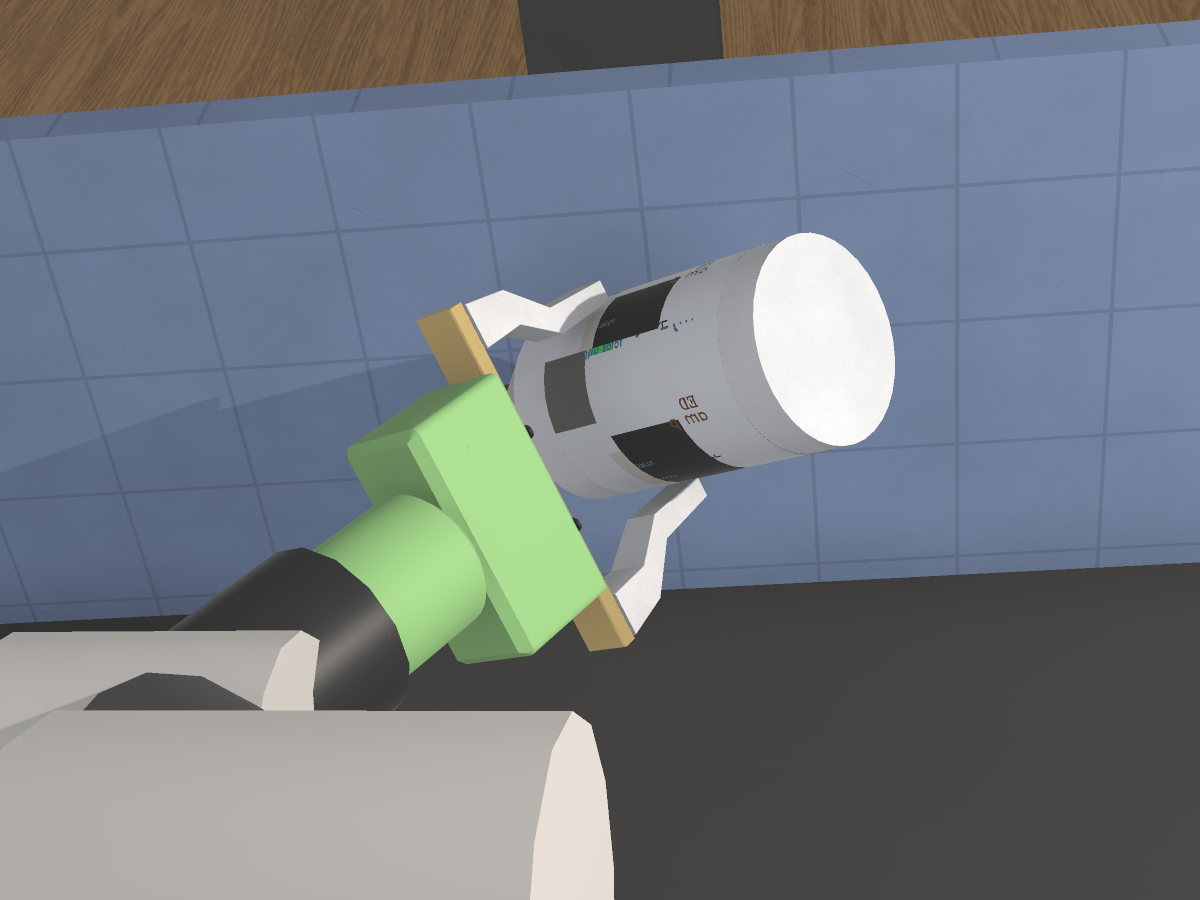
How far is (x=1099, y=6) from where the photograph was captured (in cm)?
294.5

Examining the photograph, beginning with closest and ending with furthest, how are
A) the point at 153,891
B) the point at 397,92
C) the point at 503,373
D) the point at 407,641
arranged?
1. the point at 153,891
2. the point at 407,641
3. the point at 397,92
4. the point at 503,373

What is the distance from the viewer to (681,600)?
0.77 meters

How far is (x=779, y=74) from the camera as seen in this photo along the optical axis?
64.4 cm

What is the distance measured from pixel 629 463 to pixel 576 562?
2.09 inches

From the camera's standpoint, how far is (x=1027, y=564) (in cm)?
76.0

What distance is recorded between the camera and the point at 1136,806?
65.3 cm

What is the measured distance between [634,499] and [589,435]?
0.13 m

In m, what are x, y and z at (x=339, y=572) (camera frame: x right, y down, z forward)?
(-0.073, 0.034, 0.518)

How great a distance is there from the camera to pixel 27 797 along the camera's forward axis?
0.850 ft

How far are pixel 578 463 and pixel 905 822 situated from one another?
0.17 meters

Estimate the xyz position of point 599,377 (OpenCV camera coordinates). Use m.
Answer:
(0.000, -0.024, 0.614)

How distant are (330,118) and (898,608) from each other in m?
0.30

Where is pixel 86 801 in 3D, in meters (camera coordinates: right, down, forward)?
(-0.071, 0.049, 0.257)

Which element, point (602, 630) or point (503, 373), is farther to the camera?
point (503, 373)

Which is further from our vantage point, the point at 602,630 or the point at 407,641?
the point at 602,630

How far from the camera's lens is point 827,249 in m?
0.60

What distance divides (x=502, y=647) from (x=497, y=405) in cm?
7.4

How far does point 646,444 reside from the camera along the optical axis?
611 mm

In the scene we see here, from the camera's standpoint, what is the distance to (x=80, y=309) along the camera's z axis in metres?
0.71

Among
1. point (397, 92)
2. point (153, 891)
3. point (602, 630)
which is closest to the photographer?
point (153, 891)

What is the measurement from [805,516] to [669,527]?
134 mm
